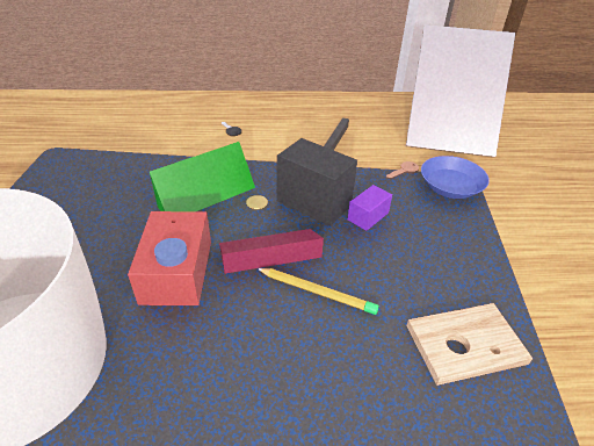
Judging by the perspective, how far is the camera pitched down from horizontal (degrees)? 41
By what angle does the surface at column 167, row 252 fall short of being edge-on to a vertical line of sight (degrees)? 90
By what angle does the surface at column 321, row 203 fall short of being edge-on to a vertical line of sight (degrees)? 0
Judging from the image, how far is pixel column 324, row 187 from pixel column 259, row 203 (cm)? 9.2
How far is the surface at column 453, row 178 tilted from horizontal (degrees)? 0
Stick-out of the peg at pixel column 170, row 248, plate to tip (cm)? 0.9
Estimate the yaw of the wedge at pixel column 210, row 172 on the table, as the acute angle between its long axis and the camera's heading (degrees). 52
